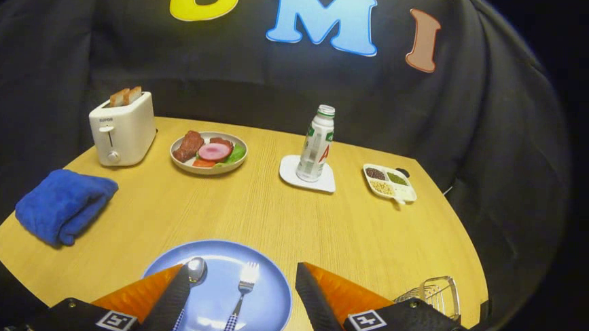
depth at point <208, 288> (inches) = 9.2
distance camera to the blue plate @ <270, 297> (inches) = 9.7
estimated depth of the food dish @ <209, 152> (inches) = 20.9
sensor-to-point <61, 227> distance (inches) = 7.4
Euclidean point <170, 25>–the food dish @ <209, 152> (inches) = 21.8
